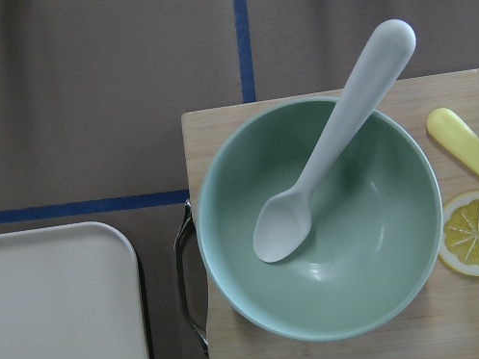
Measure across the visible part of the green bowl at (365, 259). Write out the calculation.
Physical size ≈ 13.6 cm
Opposite edges: (319, 98), (319, 340)
Size in the image = 340 - 98 = 242 px
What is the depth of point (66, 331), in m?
0.351
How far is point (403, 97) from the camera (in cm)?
31.5
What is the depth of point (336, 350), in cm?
31.9
